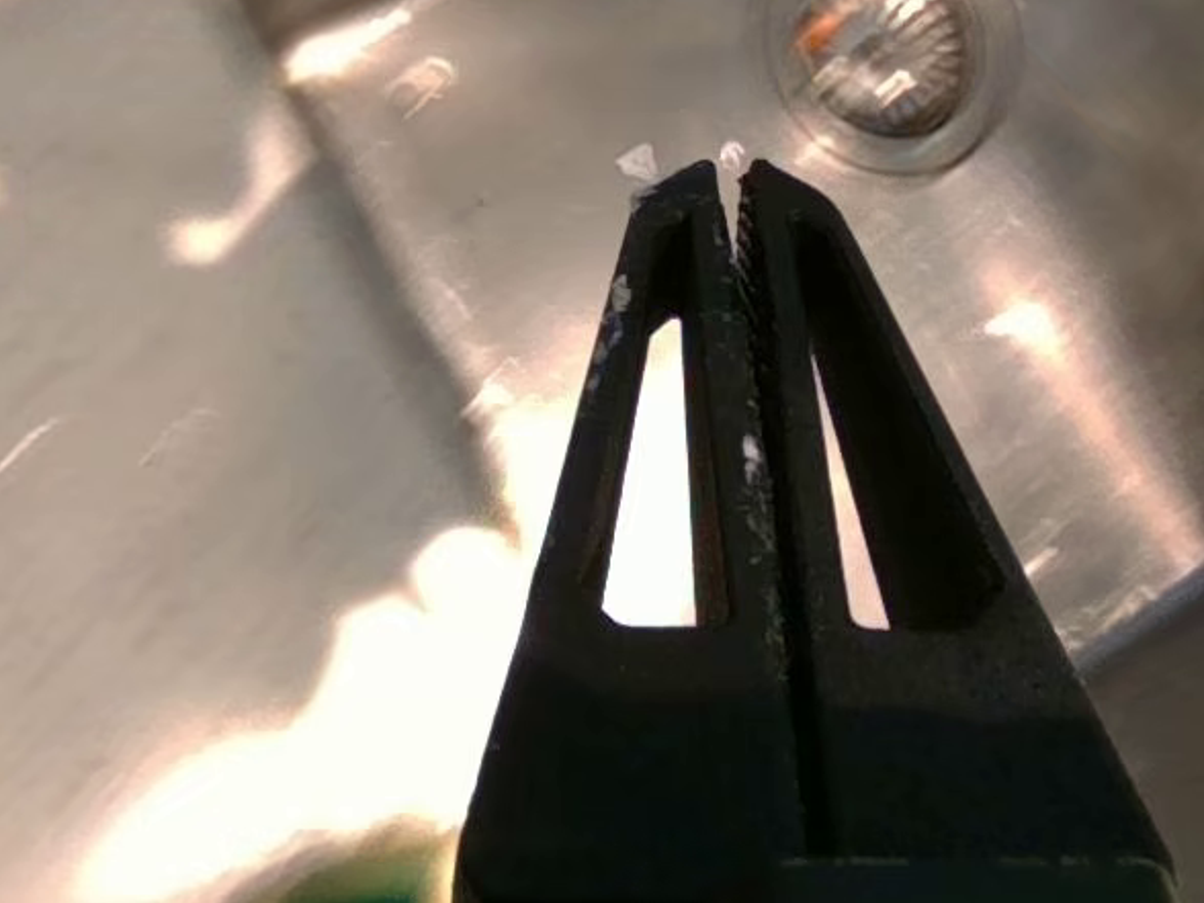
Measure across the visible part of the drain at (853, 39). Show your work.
Actual span ≈ 10.6 cm
Edge pixels: (764, 39), (1012, 39)
Span in the image = 1012 - 764 = 248 px
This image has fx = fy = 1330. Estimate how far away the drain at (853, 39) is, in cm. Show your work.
Distance = focal length × actual span / span in the image = 1330 × 10.6 / 248 = 56.8 cm
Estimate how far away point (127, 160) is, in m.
0.29
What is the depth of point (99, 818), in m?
0.27
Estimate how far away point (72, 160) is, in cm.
28.4
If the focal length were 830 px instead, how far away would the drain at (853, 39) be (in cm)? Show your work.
Distance = focal length × actual span / span in the image = 830 × 10.6 / 248 = 35.5 cm
